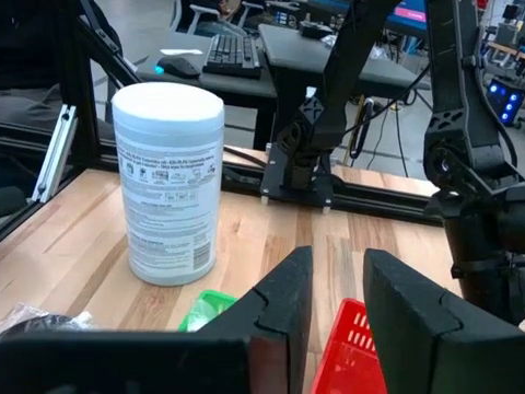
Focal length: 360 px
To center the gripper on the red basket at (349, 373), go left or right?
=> right
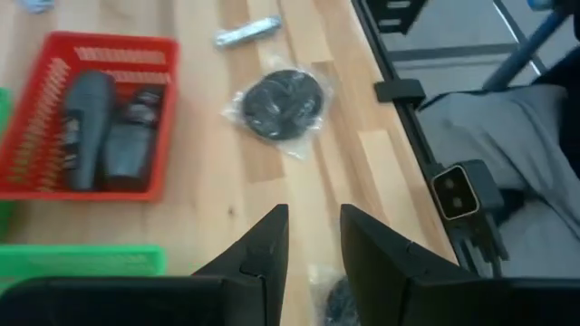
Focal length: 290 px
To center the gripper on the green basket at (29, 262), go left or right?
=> left
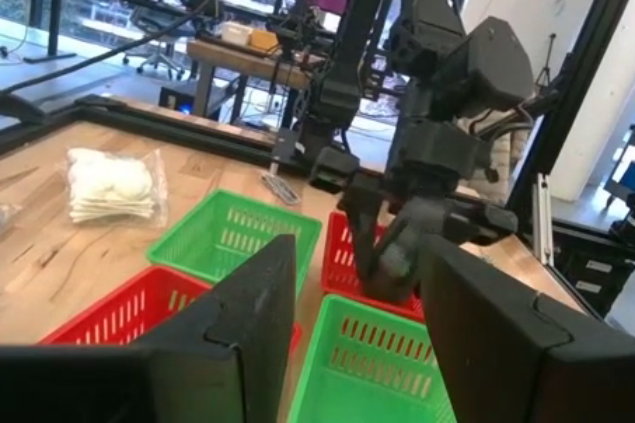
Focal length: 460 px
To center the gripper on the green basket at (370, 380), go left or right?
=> right
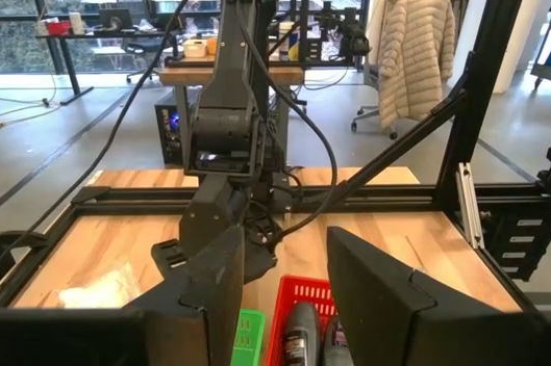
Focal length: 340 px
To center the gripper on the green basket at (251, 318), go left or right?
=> left
